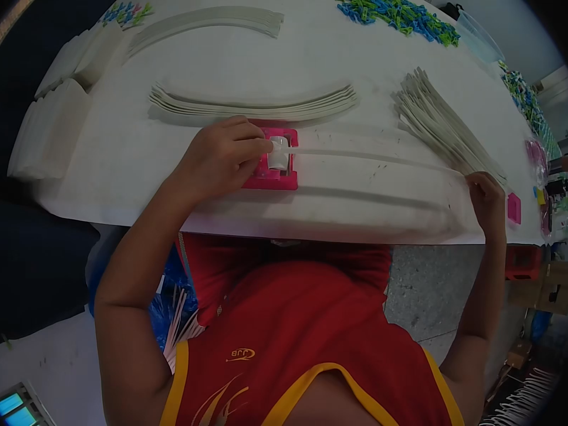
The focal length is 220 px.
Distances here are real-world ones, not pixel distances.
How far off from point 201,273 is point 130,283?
0.227 metres

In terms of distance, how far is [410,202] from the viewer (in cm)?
38.2

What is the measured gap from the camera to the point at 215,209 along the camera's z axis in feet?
1.130

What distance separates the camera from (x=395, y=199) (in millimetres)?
379

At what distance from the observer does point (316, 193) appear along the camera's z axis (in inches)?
14.19

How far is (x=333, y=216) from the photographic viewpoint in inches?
14.34

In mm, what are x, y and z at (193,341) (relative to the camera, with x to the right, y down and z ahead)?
(-114, 167, 227)

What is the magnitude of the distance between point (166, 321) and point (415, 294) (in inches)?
53.88

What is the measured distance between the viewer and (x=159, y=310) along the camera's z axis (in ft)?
2.513

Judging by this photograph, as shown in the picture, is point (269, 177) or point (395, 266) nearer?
point (269, 177)

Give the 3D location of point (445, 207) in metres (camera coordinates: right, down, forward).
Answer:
(0.362, -0.013, 0.387)

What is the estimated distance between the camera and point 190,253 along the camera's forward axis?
460mm

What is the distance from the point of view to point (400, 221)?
0.377 meters

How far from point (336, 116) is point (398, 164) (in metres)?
0.156

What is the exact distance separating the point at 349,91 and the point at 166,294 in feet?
3.234

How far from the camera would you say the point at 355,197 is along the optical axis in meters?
0.369

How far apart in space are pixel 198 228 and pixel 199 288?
181 mm

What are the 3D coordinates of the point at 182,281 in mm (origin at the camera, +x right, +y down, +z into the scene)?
(-318, 219, 609)

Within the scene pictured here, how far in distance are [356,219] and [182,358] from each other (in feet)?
1.112
